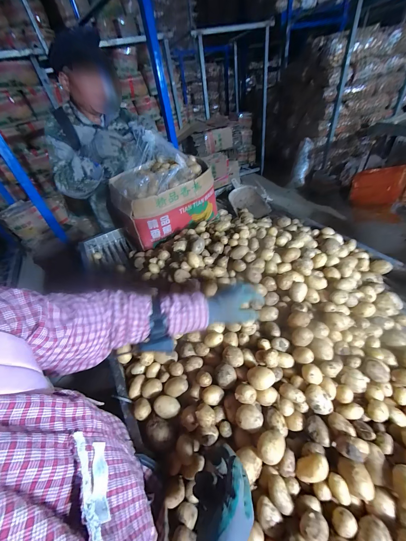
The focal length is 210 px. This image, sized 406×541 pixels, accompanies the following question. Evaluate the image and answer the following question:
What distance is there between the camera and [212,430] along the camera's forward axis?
1.529 feet

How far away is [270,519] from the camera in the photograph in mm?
359

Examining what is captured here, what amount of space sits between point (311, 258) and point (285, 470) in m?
0.564

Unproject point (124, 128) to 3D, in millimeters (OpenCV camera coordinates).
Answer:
(-438, -792, 1182)

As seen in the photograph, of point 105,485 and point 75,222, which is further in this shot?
point 75,222

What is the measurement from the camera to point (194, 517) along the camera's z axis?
40.6 centimetres

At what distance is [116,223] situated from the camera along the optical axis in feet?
4.218

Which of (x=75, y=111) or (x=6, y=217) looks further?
(x=6, y=217)

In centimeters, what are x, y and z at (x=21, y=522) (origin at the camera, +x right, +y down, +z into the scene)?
(-12.6, 17.4, 14.7)

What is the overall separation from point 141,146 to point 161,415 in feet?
3.888

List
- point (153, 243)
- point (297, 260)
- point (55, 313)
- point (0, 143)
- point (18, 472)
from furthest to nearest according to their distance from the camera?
point (0, 143) > point (153, 243) > point (297, 260) > point (55, 313) > point (18, 472)

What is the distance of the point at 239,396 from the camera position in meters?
0.473

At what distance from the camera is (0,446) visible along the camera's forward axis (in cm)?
16.1

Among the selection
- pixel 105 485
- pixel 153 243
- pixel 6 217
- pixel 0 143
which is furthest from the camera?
pixel 6 217

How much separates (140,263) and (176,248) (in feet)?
0.725

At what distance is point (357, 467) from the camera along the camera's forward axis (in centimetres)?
38.2

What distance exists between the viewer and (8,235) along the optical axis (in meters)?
2.076

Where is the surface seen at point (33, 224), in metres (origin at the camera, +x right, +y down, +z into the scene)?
(-1.664, -0.447, 2.080)

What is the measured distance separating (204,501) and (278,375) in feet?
0.886

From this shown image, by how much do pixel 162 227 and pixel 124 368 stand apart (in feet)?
1.871

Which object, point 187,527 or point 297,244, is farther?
point 297,244

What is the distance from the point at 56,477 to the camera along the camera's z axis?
185 millimetres

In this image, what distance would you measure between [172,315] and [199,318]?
0.059 metres
